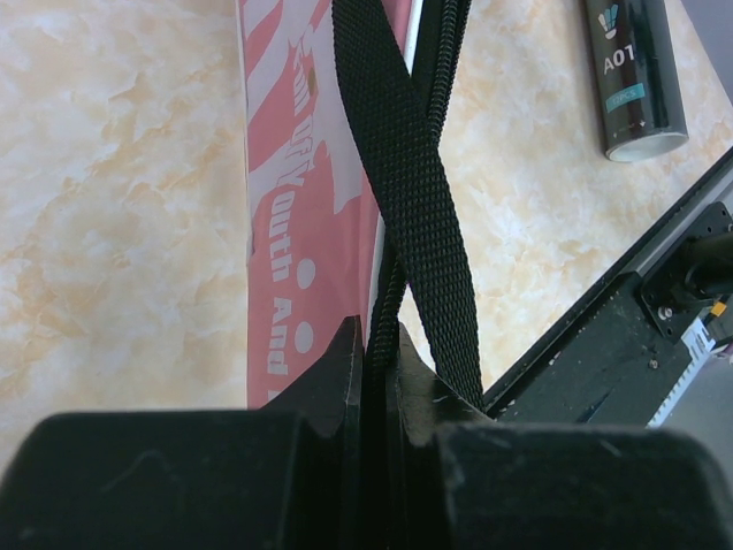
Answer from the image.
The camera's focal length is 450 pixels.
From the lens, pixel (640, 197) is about 46.5 centimeters away.
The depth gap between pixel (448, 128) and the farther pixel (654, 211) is 10.1 centimeters.
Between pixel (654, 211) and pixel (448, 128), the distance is 26.6 centimeters.
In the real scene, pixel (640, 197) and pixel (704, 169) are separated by 13.6 centimeters, point to point.
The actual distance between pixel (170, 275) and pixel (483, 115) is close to 28.8 centimeters.
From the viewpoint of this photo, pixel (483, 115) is 39.1 centimeters away.
